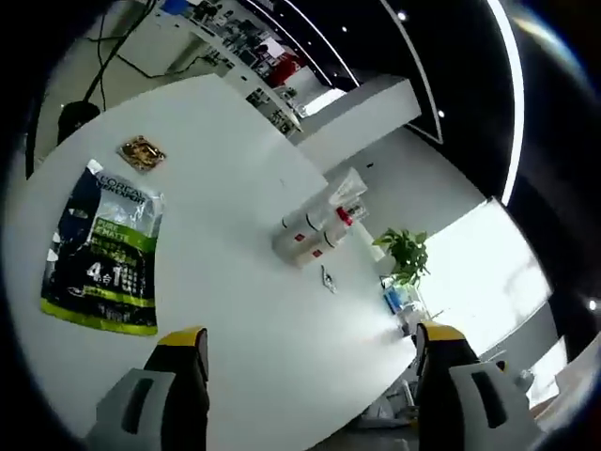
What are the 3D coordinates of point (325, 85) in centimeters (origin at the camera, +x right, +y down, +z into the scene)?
(46.7, -458.8, 467.5)

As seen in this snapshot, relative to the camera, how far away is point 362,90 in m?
2.309

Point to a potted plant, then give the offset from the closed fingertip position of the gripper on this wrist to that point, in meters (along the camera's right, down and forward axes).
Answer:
(407, 253), offset (0.574, 0.037, 0.943)

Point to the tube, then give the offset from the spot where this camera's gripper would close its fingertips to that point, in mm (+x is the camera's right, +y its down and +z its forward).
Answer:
[346,190], offset (61, -128, 188)

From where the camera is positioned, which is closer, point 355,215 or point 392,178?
point 355,215

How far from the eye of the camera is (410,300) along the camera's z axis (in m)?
1.141

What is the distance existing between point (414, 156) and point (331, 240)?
3404 millimetres

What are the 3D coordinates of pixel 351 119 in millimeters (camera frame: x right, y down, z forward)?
(580, -1643, 2358)

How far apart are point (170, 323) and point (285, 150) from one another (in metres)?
0.815

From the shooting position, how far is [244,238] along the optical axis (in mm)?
287

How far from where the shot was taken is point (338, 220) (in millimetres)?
340

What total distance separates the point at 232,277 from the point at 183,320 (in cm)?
9.0

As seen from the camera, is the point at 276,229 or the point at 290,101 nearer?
the point at 276,229

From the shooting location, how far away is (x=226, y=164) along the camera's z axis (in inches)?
13.63

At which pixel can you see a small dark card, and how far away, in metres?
[327, 278], 0.454 metres

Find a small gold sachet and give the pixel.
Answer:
(142, 152)

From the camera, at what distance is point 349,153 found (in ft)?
9.178

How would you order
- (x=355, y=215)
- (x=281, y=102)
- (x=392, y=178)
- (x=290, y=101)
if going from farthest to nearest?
(x=290, y=101)
(x=392, y=178)
(x=281, y=102)
(x=355, y=215)

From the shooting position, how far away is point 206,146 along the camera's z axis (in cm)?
31.3

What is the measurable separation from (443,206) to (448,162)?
0.877 meters

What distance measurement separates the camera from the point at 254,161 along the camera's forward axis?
0.472 metres
